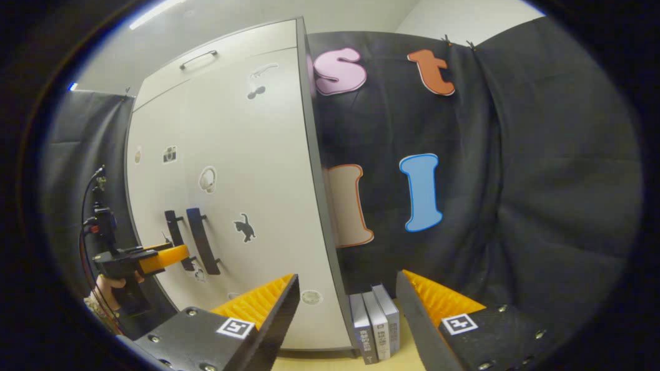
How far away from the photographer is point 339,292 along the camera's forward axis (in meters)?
0.322

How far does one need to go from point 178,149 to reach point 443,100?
2.674 feet

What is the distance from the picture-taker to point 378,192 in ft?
2.029

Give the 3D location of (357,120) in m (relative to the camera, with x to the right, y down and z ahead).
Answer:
(0.084, -0.238, 0.607)

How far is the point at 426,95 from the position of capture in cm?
59.0

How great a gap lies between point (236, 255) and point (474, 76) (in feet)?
3.500

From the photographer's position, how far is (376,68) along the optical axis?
1.983ft

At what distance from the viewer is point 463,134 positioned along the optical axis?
0.580 m

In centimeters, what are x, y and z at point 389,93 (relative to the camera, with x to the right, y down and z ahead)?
(19.7, -36.1, 59.9)

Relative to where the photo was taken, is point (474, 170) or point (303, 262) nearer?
point (303, 262)

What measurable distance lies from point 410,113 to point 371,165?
0.805ft

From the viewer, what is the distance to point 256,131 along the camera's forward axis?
0.320 metres

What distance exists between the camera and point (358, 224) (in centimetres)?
62.7

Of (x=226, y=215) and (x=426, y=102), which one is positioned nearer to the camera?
(x=226, y=215)

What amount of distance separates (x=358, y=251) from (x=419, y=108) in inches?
23.44

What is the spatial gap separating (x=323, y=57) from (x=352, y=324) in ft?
3.025

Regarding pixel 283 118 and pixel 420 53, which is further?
pixel 420 53

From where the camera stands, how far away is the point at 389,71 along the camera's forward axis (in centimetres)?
60.2

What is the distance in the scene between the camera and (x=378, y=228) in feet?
2.065

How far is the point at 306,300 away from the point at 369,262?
1.203 feet

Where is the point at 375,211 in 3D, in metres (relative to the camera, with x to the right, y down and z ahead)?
(0.146, 0.095, 0.626)
